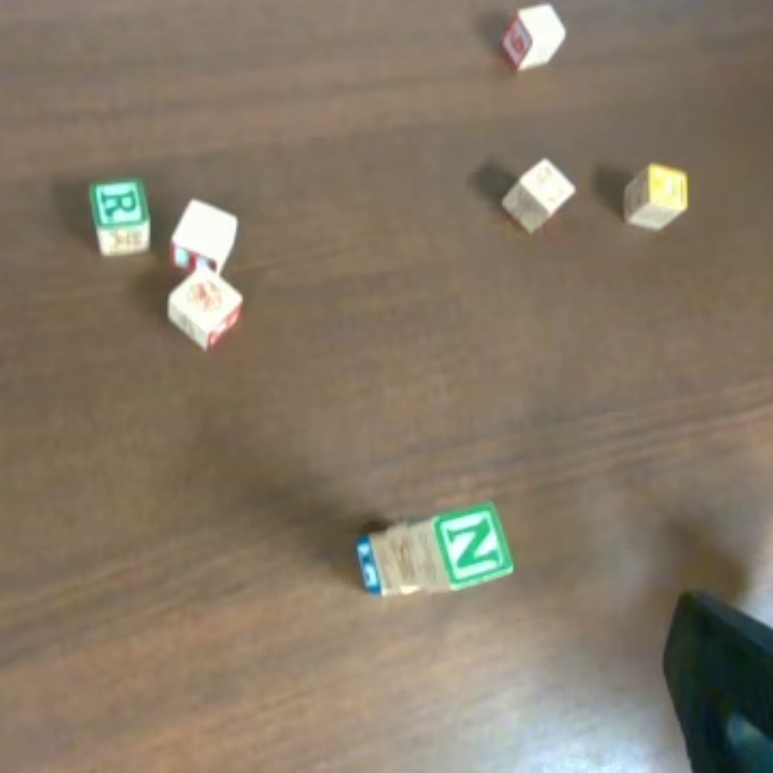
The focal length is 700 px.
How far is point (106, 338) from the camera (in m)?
0.406
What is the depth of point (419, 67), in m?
0.521
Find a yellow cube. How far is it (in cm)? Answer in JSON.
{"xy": [655, 194], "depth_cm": 49.2}
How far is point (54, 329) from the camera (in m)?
0.401
